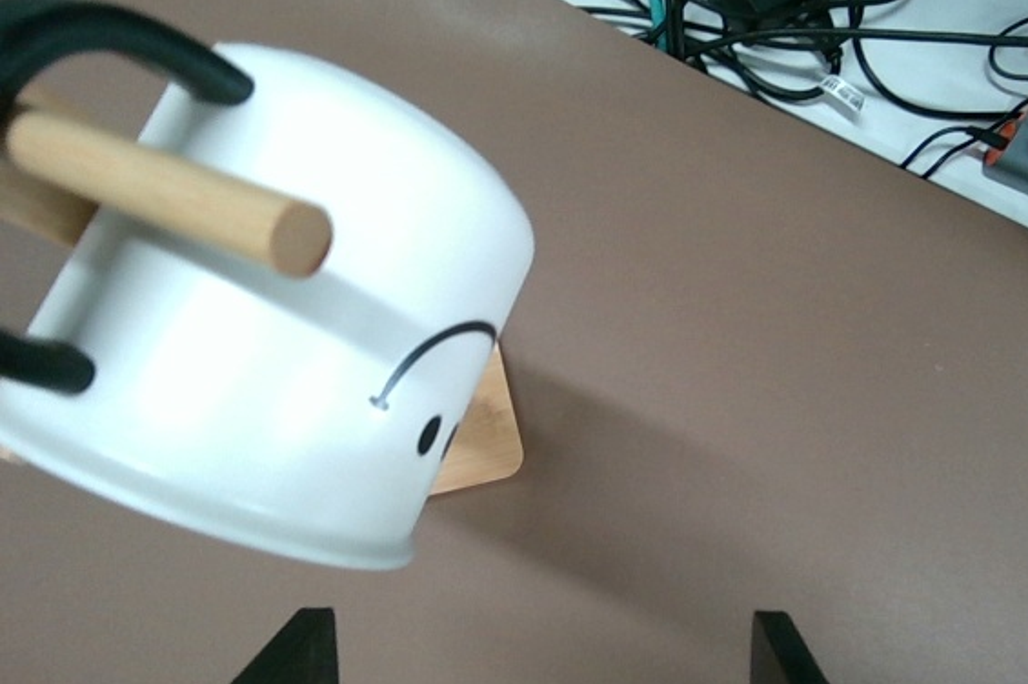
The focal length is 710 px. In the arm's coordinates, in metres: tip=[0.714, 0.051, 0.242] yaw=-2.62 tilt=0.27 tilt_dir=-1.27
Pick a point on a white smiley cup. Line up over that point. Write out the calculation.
White smiley cup: at (264, 410)
Spot straight below the gripper: (548, 564)
Error right in the image ≈ -0.049 m
Error up in the image ≈ 0.050 m
Image right, in the arm's axes = (cos(yaw), sin(yaw)) = (cos(-2.62), sin(-2.62)) = (-0.867, -0.498)
Image up, in the arm's axes = (-sin(yaw), cos(yaw)) = (0.498, -0.867)
Move = error right × image right + error up × image up = -0.049 × (-0.867, -0.498) + 0.050 × (0.498, -0.867) = (0.067, -0.019) m
Goal = tip + move = (0.714, 0.051) + (0.067, -0.019) = (0.781, 0.032) m
Length of the move = √(0.067² + (-0.019)²) = 0.070 m
Lined up already (within 0.02 m)? 0.070 ≥ 0.02, so no
